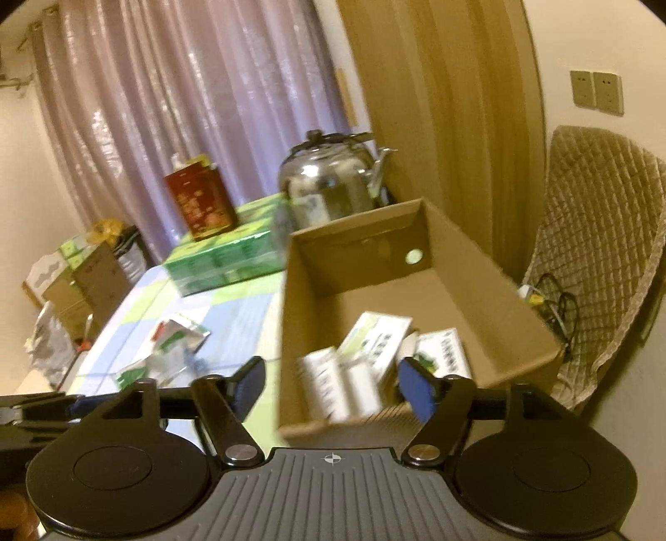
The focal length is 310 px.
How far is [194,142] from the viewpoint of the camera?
54.24 inches

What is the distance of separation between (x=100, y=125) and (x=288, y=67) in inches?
44.90

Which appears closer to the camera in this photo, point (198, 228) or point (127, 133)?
point (198, 228)

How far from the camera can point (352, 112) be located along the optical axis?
0.955m

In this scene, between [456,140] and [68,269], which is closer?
[456,140]

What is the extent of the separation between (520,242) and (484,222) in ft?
0.539

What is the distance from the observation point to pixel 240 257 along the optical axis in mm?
614

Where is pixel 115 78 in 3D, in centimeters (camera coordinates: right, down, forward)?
(-116.9, -113.9, 109.3)

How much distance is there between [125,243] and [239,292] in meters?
1.294

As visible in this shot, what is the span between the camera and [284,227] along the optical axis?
2.337 ft

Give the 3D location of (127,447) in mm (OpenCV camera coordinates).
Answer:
(-41, 32, 47)

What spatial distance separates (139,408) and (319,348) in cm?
36.3

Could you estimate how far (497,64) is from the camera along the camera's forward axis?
1.796ft

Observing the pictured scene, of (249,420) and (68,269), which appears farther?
(68,269)

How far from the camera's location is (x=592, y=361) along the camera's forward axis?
0.511 m

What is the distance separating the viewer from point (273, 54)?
3.842 feet

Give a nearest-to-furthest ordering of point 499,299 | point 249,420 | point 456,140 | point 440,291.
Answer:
point 499,299 → point 249,420 → point 440,291 → point 456,140

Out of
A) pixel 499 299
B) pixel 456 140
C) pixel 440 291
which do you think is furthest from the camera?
pixel 456 140

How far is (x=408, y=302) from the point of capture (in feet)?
1.521

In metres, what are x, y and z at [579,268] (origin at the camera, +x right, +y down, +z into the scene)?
(0.584, -0.048, 0.562)

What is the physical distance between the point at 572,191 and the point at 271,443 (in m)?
0.781

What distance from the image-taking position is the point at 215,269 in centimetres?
63.0

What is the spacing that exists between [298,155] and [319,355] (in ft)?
1.638
